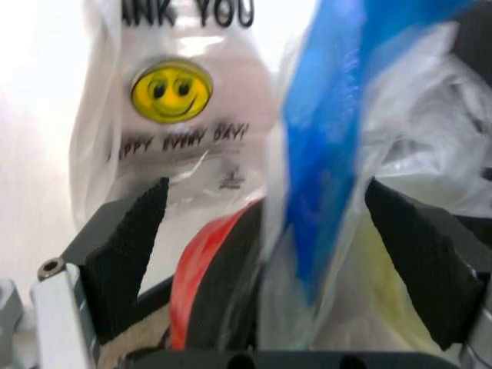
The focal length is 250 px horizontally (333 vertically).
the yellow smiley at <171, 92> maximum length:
10.9 cm
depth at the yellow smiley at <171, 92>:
35.7 cm
